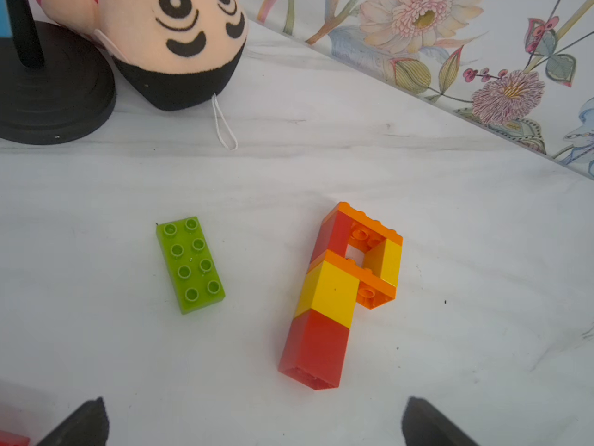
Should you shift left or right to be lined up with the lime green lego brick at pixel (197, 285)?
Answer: left
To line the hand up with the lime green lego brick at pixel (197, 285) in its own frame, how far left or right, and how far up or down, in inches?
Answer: Shift 1.6 in to the left and 1.4 in down.
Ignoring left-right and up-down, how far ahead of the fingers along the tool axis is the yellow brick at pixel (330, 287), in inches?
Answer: I'd say 4.9 in.
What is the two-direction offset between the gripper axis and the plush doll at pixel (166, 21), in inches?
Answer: In gripper coordinates, pointing the fingers straight at the plush doll at pixel (166, 21) calls for a shift of 2.4 in to the left and 4.7 in up.
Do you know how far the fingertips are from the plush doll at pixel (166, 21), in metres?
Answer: roughly 0.234 m
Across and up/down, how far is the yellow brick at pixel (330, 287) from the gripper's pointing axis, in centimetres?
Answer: To center the yellow brick at pixel (330, 287) on the tool axis, the gripper moves 5.3 cm to the right and 4.1 cm down.
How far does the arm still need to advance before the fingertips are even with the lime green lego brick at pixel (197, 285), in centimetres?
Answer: About 12.0 cm.
